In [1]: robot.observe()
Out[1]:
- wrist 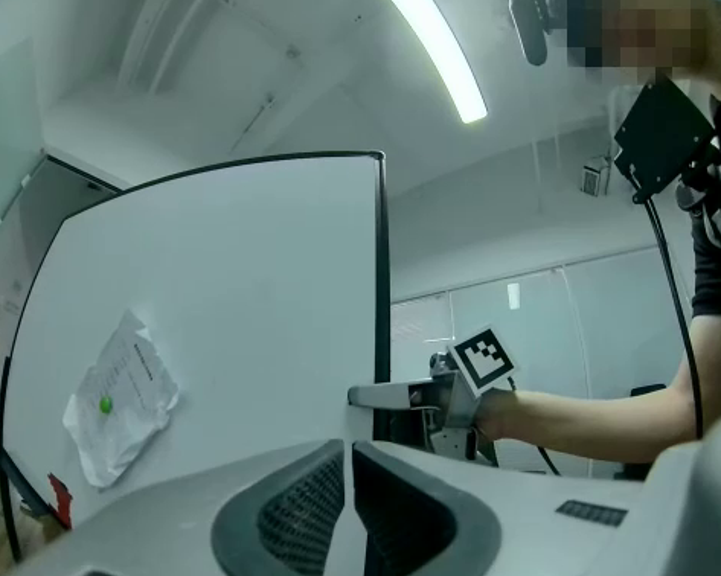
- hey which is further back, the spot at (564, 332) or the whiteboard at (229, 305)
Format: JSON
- {"value": "spot at (564, 332)"}
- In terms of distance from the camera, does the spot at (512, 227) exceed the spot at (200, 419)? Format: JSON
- {"value": true}
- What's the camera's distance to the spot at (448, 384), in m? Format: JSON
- {"value_m": 0.228}
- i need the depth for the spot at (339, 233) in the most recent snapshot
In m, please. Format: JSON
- {"value_m": 0.330}
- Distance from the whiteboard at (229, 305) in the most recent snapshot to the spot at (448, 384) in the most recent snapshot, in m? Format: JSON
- {"value_m": 0.280}
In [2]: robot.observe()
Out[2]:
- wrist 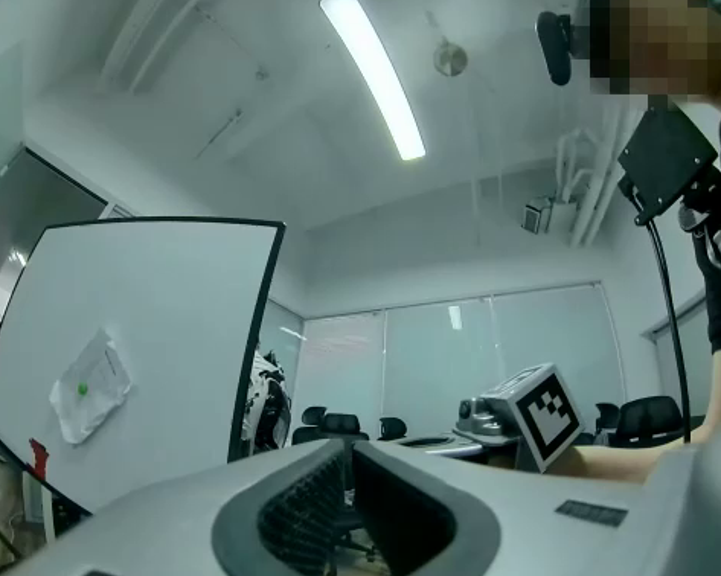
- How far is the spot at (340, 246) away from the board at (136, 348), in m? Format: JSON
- {"value_m": 2.882}
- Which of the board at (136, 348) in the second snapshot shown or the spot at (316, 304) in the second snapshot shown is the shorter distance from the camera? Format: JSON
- {"value": "board at (136, 348) in the second snapshot shown"}
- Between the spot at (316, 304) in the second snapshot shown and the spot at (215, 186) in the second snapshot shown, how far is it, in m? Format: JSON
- {"value_m": 1.808}
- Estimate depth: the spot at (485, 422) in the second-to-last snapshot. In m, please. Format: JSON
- {"value_m": 0.222}
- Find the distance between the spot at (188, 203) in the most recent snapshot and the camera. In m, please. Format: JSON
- {"value_m": 1.830}
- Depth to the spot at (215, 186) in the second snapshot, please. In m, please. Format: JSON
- {"value_m": 2.123}
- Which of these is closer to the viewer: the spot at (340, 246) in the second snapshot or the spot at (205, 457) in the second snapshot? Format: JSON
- {"value": "spot at (205, 457) in the second snapshot"}
